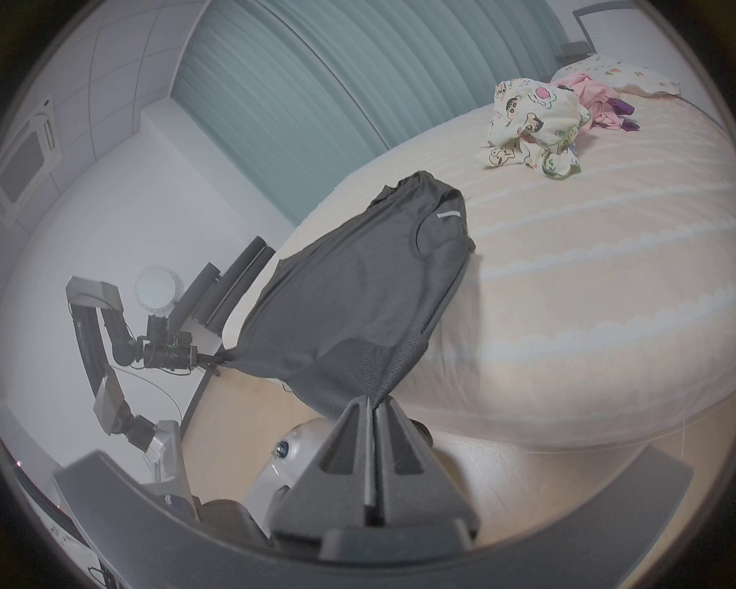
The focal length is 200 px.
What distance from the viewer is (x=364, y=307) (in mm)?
235

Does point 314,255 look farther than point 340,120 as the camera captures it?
No

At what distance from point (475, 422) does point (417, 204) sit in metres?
0.351

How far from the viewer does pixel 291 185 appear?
2.059 m

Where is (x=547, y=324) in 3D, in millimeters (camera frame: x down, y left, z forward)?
(22, -134, 116)

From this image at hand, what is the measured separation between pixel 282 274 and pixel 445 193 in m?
0.473

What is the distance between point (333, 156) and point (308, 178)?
43.0 centimetres

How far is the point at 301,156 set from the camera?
5.658 ft

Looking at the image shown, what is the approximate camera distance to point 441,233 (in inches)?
9.54

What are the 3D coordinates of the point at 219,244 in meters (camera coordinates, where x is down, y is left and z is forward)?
(-0.576, 1.691, 1.892)

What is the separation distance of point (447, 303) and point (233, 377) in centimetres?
193.2

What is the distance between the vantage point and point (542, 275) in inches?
5.42

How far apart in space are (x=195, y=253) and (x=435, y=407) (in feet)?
8.365

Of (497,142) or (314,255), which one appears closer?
(497,142)

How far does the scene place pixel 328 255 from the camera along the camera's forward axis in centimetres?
42.7

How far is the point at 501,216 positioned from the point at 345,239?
30.9 centimetres

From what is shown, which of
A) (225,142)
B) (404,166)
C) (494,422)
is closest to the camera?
(494,422)

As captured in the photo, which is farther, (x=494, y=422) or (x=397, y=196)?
(x=397, y=196)

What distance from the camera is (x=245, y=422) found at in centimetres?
95.9

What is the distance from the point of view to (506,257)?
17.3cm

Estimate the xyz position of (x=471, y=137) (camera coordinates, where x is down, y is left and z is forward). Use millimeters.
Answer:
(-479, -316, 464)

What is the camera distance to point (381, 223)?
386mm

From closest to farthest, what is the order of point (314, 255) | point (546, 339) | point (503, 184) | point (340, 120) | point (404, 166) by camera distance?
point (546, 339)
point (503, 184)
point (314, 255)
point (404, 166)
point (340, 120)
